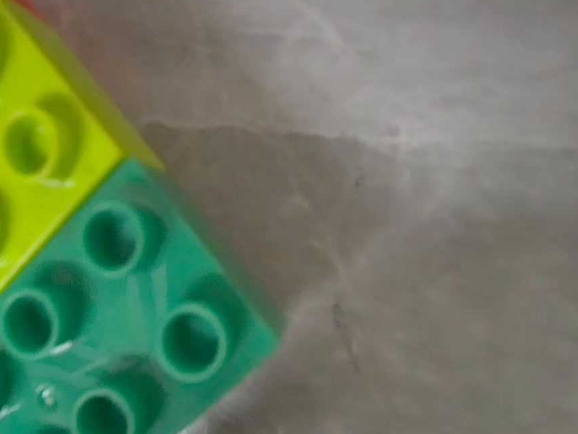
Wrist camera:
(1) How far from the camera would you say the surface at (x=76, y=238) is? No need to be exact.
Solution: 6 centimeters
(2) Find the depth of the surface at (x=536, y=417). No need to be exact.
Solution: 9 centimeters
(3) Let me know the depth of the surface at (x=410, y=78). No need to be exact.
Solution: 10 centimeters
